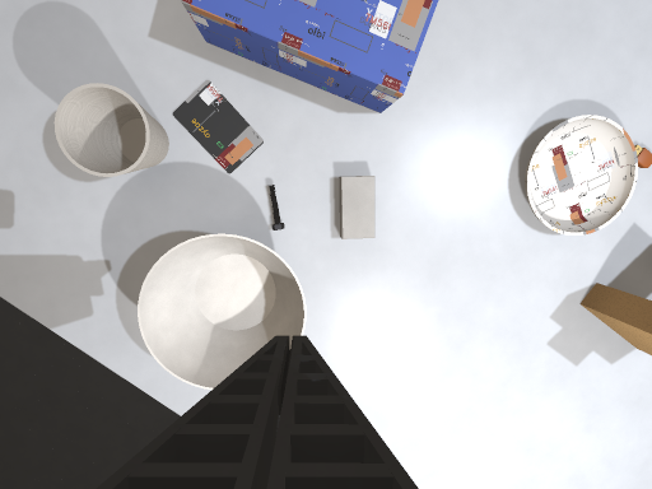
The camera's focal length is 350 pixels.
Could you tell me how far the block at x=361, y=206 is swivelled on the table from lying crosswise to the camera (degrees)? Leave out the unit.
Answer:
89
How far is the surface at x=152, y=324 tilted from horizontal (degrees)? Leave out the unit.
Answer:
73
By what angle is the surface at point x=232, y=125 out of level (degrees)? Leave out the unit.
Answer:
0
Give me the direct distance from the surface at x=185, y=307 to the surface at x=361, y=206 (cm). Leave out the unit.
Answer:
22.5
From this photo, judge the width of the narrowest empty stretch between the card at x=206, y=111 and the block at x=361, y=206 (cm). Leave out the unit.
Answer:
9.2
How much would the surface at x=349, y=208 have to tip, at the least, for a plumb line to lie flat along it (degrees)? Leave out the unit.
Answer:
89
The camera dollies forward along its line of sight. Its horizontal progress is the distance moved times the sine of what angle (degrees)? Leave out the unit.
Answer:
11
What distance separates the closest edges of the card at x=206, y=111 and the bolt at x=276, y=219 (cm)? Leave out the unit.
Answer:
3.8
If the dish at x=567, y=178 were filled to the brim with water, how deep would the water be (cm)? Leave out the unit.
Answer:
1.8
